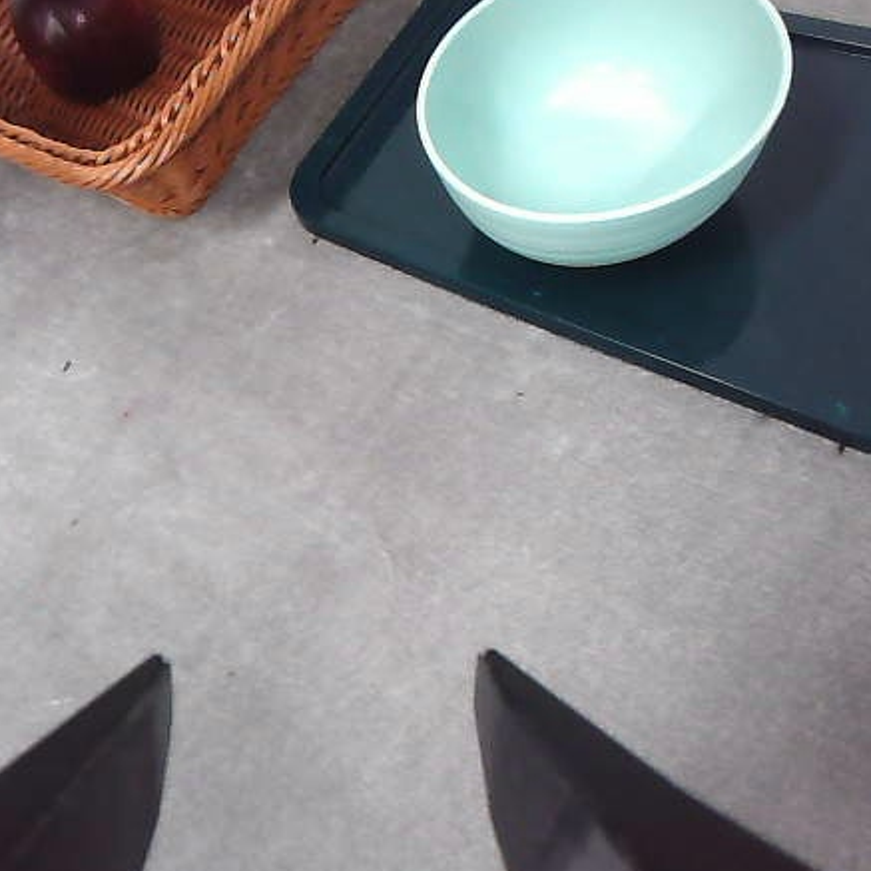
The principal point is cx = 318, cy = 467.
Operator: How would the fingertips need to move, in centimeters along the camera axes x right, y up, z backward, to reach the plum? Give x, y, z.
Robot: (-10.6, 22.8, -29.1)
